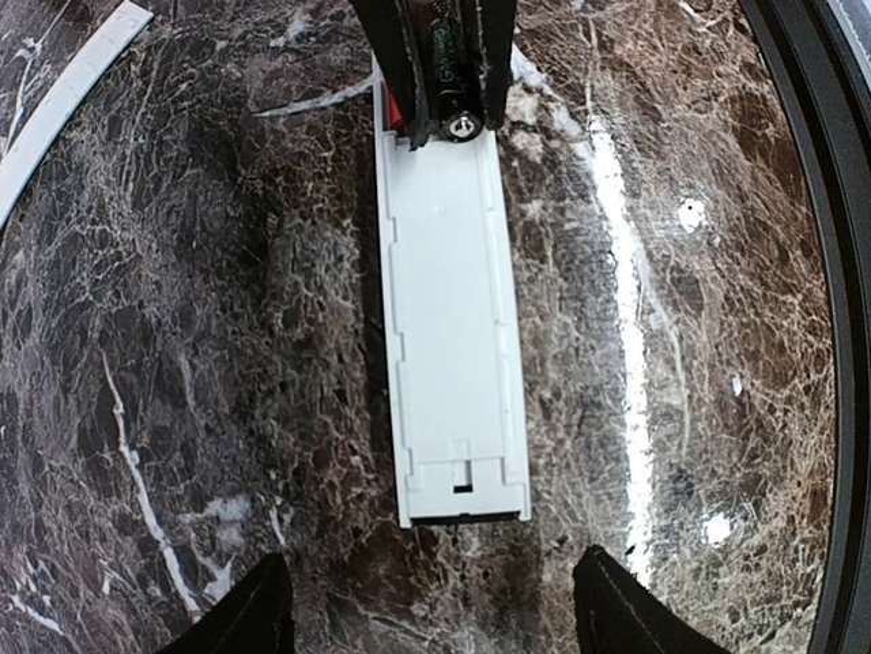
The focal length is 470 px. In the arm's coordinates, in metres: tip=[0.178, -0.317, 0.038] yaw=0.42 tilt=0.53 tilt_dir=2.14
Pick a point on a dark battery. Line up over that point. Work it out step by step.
Dark battery: at (457, 98)
Going straight down, the gripper lands at: (443, 538)
Gap right in the image ~ 0.008 m
Gap up in the image ~ 0.101 m
Image right, in the arm's axes = (cos(yaw), sin(yaw)) = (cos(0.42), sin(0.42)) = (0.913, 0.408)
Image up, in the arm's axes = (-sin(yaw), cos(yaw)) = (-0.408, 0.913)
Move = gap right * image right + gap up * image up = 0.008 * (0.913, 0.408) + 0.101 * (-0.408, 0.913) = (-0.034, 0.095) m
Goal = tip + move = (0.178, -0.317) + (-0.034, 0.095) = (0.144, -0.222) m
Distance to move = sqrt((-0.034)**2 + 0.095**2) = 0.101 m
Lined up to begin with (within 0.02 m)? 0.101 >= 0.02, so no
